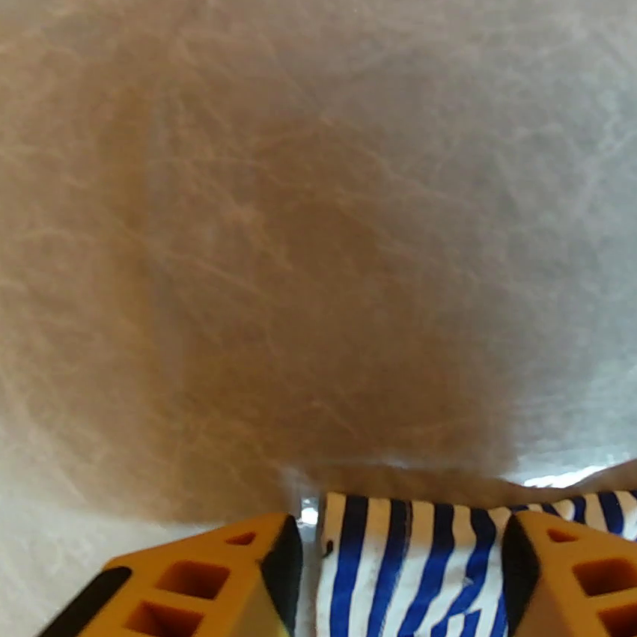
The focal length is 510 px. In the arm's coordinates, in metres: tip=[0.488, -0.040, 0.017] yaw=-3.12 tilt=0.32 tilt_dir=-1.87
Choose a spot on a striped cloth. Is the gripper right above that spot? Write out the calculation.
Striped cloth: pixel (382, 546)
Where the gripper would land: (360, 495)
Error right in the image ≈ 0.004 m
Error up in the image ≈ -0.009 m
Image right, in the arm's axes = (cos(yaw), sin(yaw)) = (cos(-3.12), sin(-3.12)) = (-1.000, -0.022)
Image up, in the arm's axes = (-sin(yaw), cos(yaw)) = (0.022, -1.000)
Move = error right × image right + error up × image up = 0.004 × (-1.000, -0.022) + (-0.009) × (0.022, -1.000) = (-0.004, 0.009) m
Target = tip + move = (0.488, -0.040) + (-0.004, 0.009) = (0.484, -0.031) m
Length of the move = √((-0.004)² + 0.009²) = 0.010 m
Lined up (within 0.02 m)? 0.010 < 0.02, so yes
